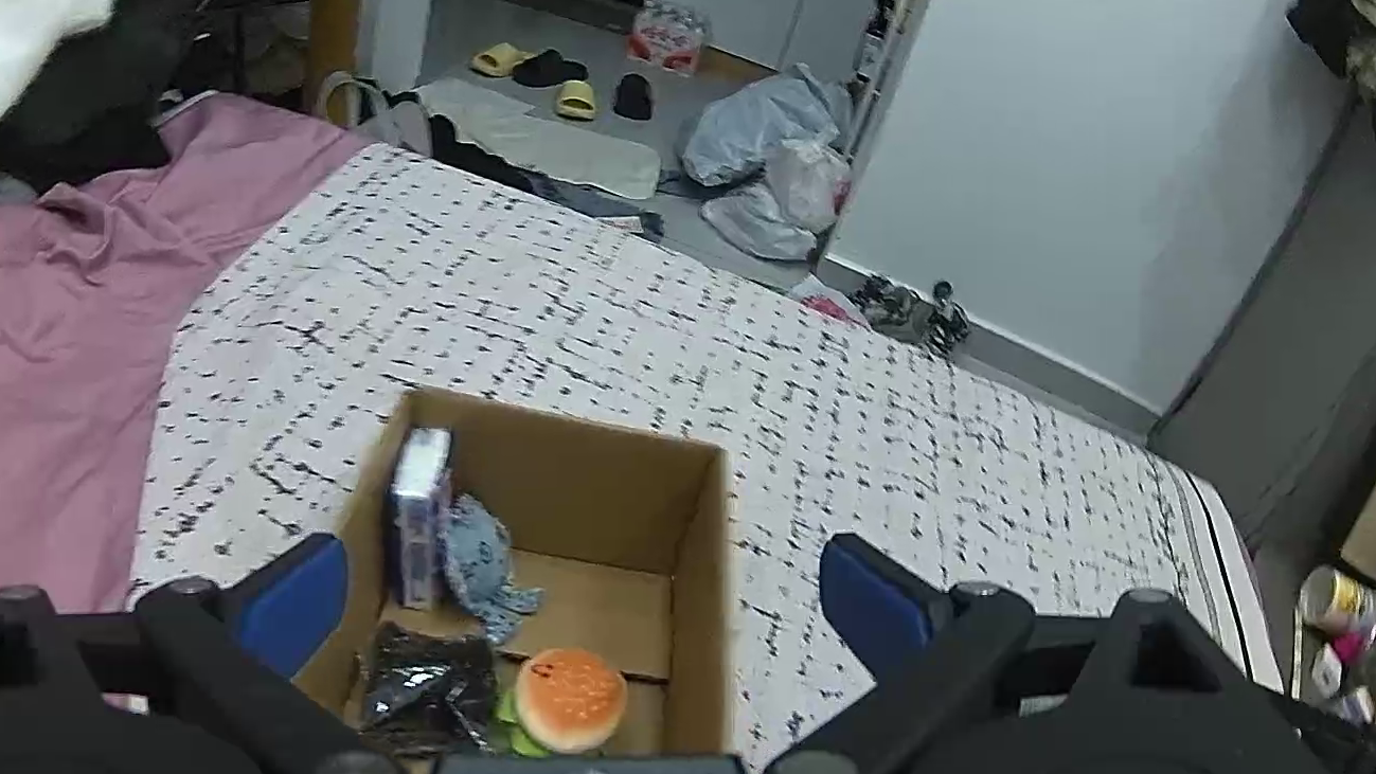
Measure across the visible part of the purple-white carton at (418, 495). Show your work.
True span ≈ 8.5 cm
Opposite edges: (417, 609), (420, 428)
Span in the image = sqrt((420 - 417)^2 + (609 - 428)^2) = 181 px
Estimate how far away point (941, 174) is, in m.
1.394
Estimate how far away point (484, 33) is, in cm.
238.8
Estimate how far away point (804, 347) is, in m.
0.613
